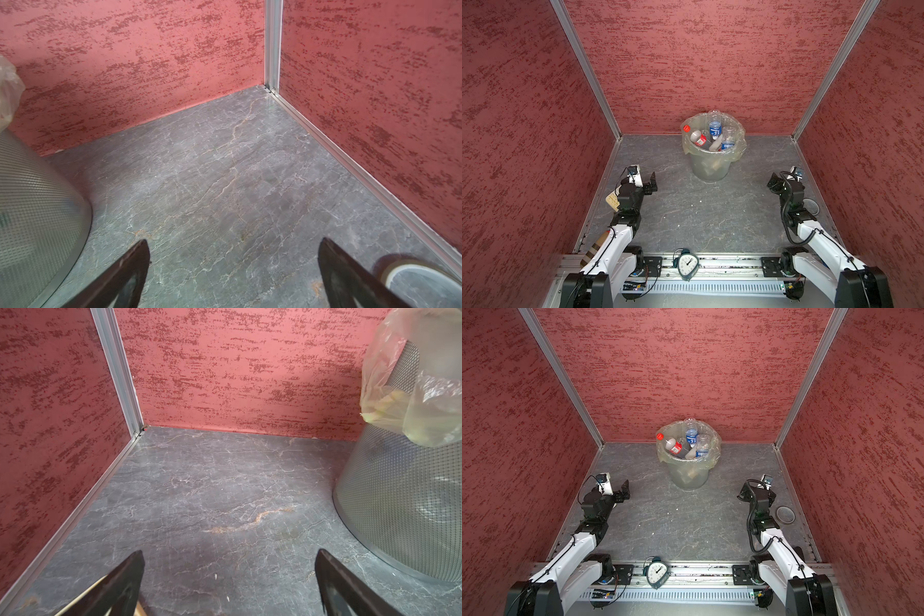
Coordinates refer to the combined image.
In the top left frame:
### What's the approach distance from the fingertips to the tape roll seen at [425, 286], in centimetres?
3.6 centimetres

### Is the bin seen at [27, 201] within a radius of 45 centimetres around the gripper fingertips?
yep

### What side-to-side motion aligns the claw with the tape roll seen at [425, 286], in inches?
right by 7.9 inches

